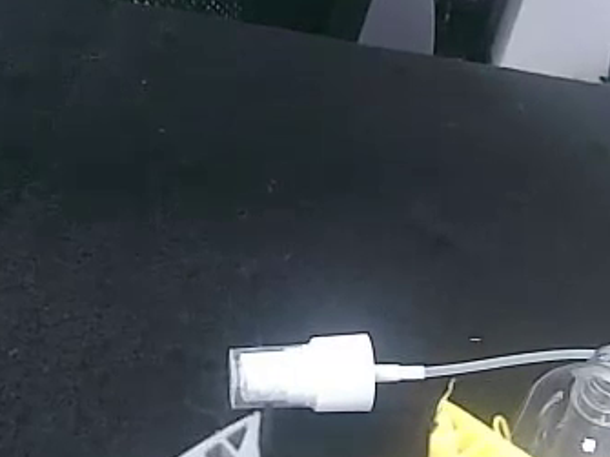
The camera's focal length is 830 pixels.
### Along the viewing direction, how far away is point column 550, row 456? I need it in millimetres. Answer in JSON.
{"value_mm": 215}

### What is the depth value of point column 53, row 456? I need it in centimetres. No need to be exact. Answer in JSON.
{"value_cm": 23}

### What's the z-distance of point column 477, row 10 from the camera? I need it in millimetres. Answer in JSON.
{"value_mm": 2216}

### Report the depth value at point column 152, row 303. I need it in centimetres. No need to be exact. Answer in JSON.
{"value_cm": 27}

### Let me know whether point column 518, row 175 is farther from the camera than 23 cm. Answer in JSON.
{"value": true}

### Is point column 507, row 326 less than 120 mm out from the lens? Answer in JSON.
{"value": false}

